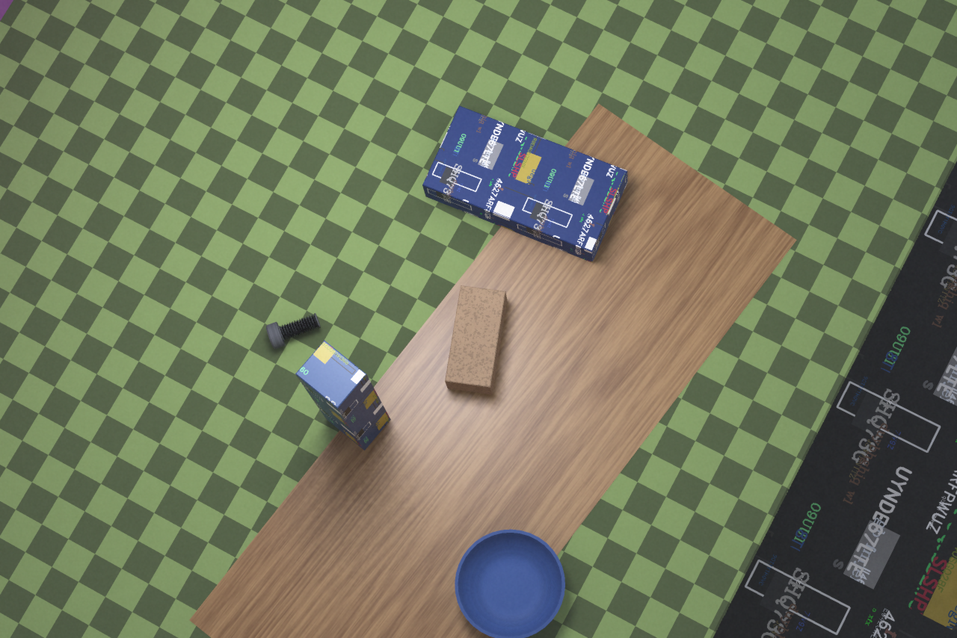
Query: Please determine how far apart the box @ (476, 340) and the bolt @ (290, 329) are. Give it in meters.
Result: 0.2
Query: Work out how far the bowl @ (510, 584) is from the camera's viewpoint. Give it in meters.
Result: 1.8
Query: What's the distance from my viewpoint to the box @ (476, 340) in meters?
Result: 1.9
Query: From this vantage point, how far off is point (294, 456) in meters?
Result: 1.9
